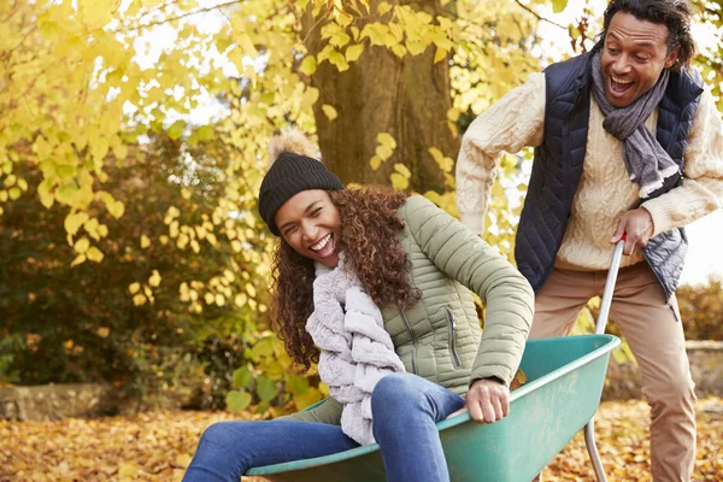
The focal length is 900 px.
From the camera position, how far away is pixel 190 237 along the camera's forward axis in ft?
24.5

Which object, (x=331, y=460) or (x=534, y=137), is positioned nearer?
(x=331, y=460)

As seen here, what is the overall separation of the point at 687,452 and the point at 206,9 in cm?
253

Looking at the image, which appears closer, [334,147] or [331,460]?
[331,460]

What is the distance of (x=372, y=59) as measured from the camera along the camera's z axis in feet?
14.1

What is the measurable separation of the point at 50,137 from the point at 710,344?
262 inches

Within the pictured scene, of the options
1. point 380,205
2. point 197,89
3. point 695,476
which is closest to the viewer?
point 380,205

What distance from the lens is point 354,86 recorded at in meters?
4.33

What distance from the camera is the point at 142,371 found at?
7953mm

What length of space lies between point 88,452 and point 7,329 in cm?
259

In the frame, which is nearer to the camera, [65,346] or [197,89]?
[197,89]

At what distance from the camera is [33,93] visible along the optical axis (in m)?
5.91

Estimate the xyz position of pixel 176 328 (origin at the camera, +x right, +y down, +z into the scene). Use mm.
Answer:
(-1674, 791, 8148)

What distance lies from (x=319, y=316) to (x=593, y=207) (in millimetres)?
925

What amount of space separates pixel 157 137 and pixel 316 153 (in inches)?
255

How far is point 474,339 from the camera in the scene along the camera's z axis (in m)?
2.04

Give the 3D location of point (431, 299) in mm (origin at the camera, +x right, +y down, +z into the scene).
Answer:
(159, 132, 2033)

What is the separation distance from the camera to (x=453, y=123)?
425 cm

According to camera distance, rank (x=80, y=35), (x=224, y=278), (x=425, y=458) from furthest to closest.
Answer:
(x=224, y=278), (x=80, y=35), (x=425, y=458)

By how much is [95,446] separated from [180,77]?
123 inches

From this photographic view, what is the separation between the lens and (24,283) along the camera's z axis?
7832 mm

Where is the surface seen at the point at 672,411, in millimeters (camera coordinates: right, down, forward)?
(847, 464, 2449)

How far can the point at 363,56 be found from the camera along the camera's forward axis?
4348 mm
